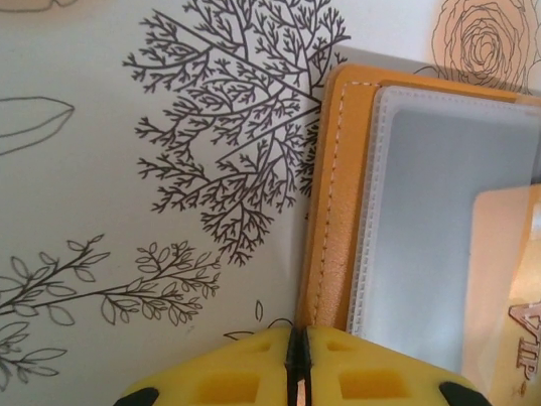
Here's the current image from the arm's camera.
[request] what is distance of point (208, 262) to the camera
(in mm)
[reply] 82 millimeters
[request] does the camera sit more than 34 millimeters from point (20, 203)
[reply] yes
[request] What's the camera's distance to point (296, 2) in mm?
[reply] 79 millimeters
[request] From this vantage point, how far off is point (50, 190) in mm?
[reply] 68 millimeters
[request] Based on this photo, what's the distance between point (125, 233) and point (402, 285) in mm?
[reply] 63 millimeters
